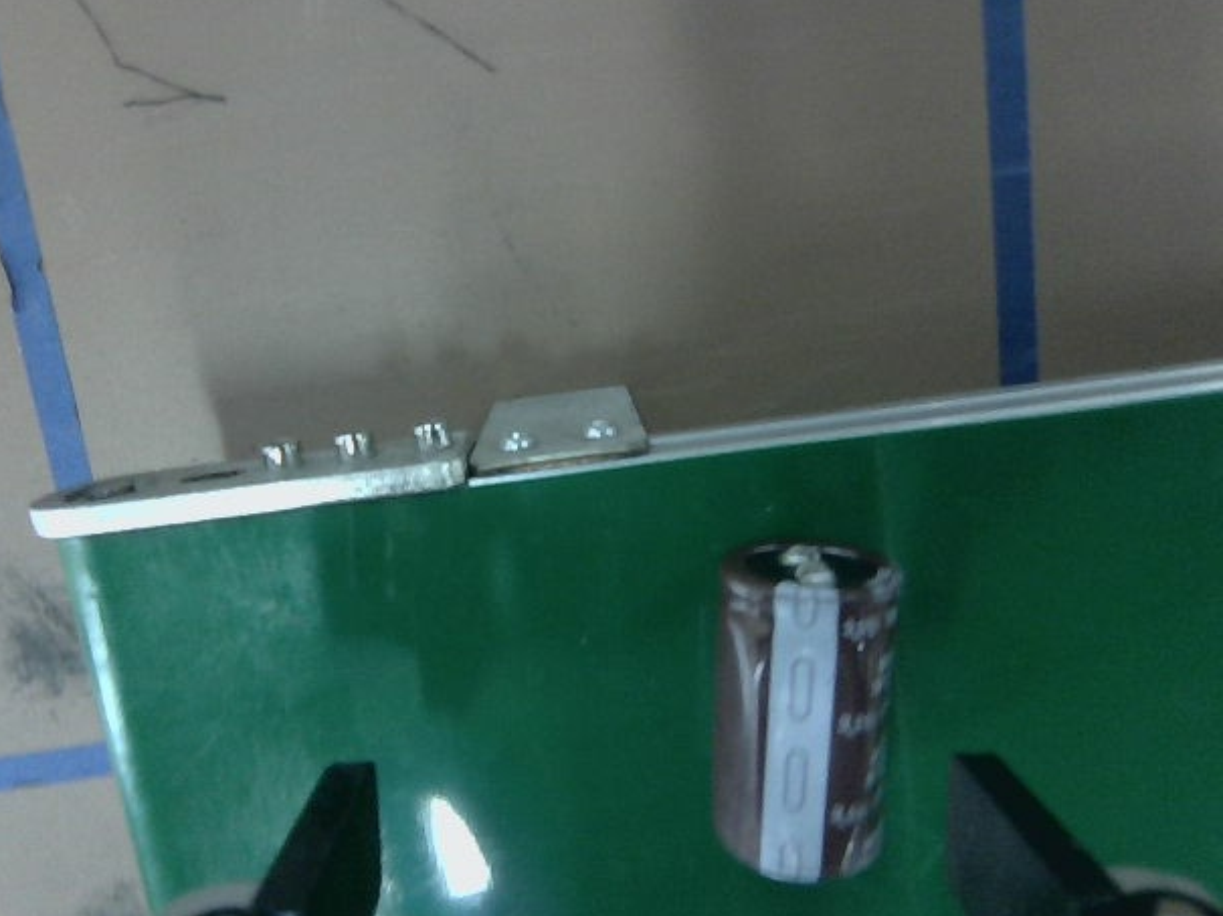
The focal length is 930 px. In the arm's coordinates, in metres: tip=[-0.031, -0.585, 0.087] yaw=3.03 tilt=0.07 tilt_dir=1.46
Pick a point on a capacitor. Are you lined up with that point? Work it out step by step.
Capacitor: at (807, 613)
Going straight down, the gripper lands at: (645, 719)
Offset right in the picture ~ 0.026 m
Offset up in the picture ~ 0.029 m
Picture right, in the arm's axes = (cos(yaw), sin(yaw)) = (cos(3.03), sin(3.03)) = (-0.994, 0.111)
Picture up, in the arm's axes = (-sin(yaw), cos(yaw)) = (-0.111, -0.994)
Move = offset right * picture right + offset up * picture up = 0.026 * (-0.994, 0.111) + 0.029 * (-0.111, -0.994) = (-0.029, -0.026) m
Goal = tip + move = (-0.031, -0.585) + (-0.029, -0.026) = (-0.060, -0.611) m
Distance to move = sqrt((-0.029)**2 + (-0.026)**2) = 0.039 m
Lined up (within 0.02 m)? 0.039 >= 0.02, so no
